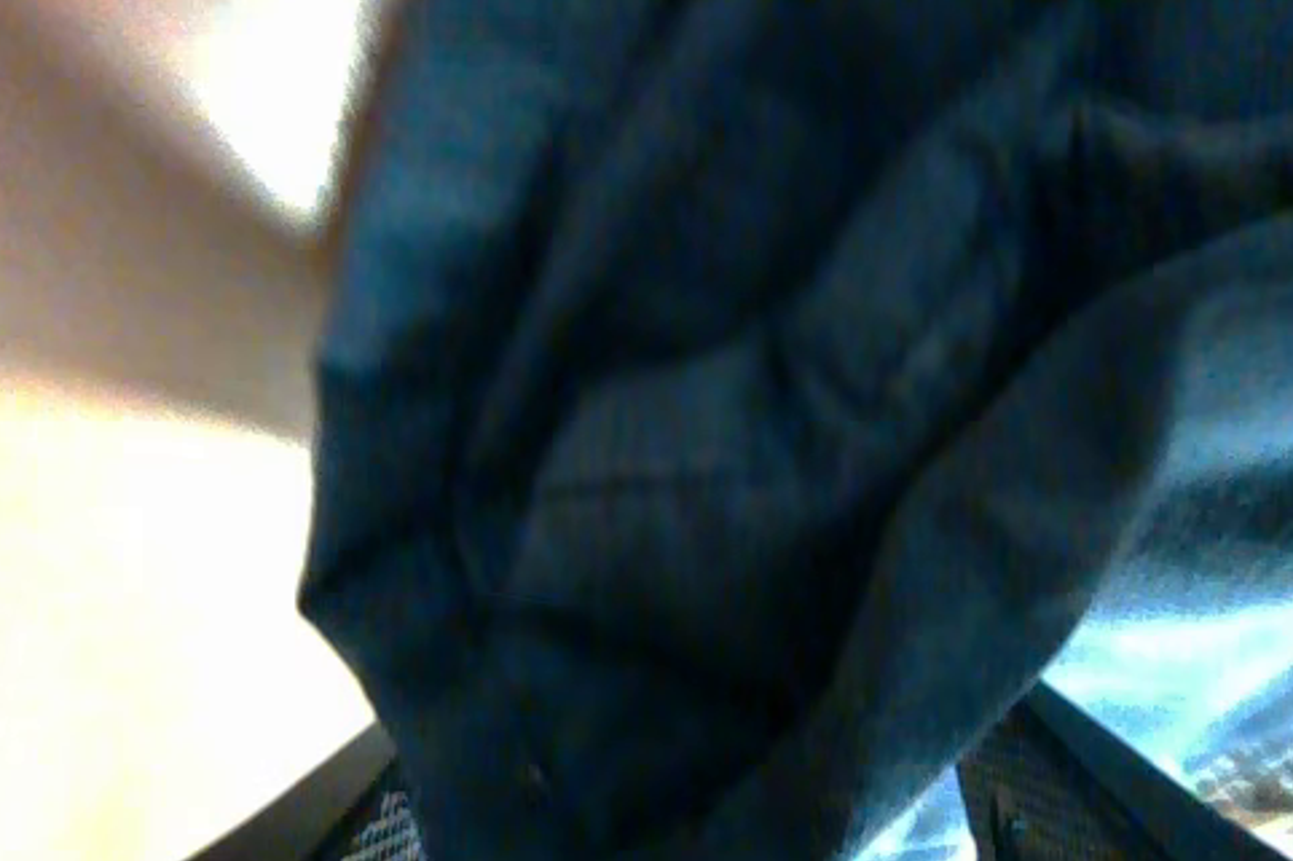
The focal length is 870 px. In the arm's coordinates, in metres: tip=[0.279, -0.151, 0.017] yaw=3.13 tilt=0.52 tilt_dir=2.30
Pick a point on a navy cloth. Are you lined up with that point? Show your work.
Navy cloth: at (953, 339)
Going straight down, the gripper lands at: (722, 698)
Offset right in the picture ≈ 0.030 m
Offset up in the picture ≈ 0.033 m
Picture right, in the arm's axes = (cos(yaw), sin(yaw)) = (cos(3.13), sin(3.13)) = (-1.000, 0.012)
Picture up, in the arm's axes = (-sin(yaw), cos(yaw)) = (-0.012, -1.000)
Move = offset right × picture right + offset up × picture up = 0.030 × (-1.000, 0.012) + 0.033 × (-0.012, -1.000) = (-0.030, -0.033) m
Target = tip + move = (0.279, -0.151) + (-0.030, -0.033) = (0.249, -0.184) m
Length of the move = √((-0.030)² + (-0.033)²) = 0.045 m
Lined up (within 0.02 m)? 0.045 ≥ 0.02, so no
